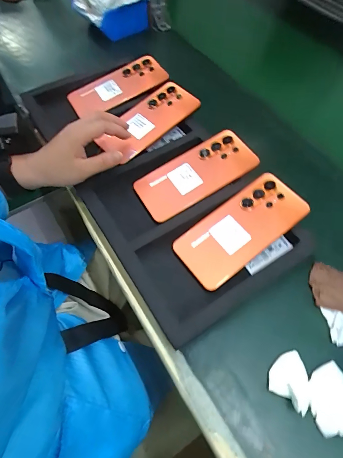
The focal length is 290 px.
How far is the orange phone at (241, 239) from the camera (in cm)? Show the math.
Opposite edges: (189, 271), (290, 189)
True span across the view ≈ 16.4 cm
Apparent span = √((290 - 189)² + (271 - 189)²) = 130 px
Depth = focal length × true span / apparent span = 290 × 16.4 / 130 = 36.6 cm
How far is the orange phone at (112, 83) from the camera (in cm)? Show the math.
Opposite edges: (74, 110), (161, 65)
True span across the view ≈ 17.2 cm
Apparent span = √((161 - 74)² + (110 - 65)²) = 98 px
Depth = focal length × true span / apparent span = 290 × 17.2 / 98 = 50.9 cm
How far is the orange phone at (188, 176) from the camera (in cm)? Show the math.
Opposite edges: (144, 205), (246, 144)
True span across the view ≈ 16.8 cm
Apparent span = √((246 - 144)² + (205 - 144)²) = 119 px
Depth = focal length × true span / apparent span = 290 × 16.8 / 119 = 40.9 cm
